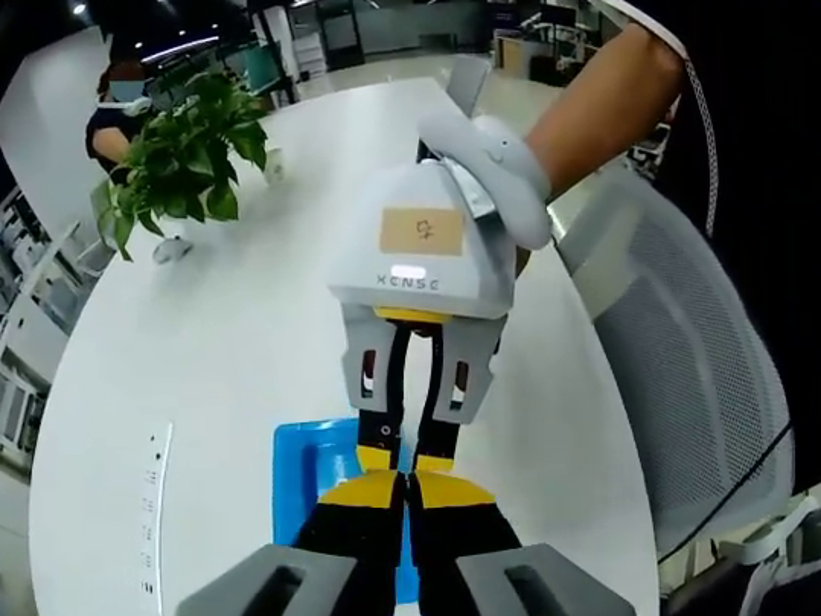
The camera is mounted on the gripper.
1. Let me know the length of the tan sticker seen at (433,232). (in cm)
I'd say 2.6 centimeters.
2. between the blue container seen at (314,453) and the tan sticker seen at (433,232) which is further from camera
The more distant is the blue container.
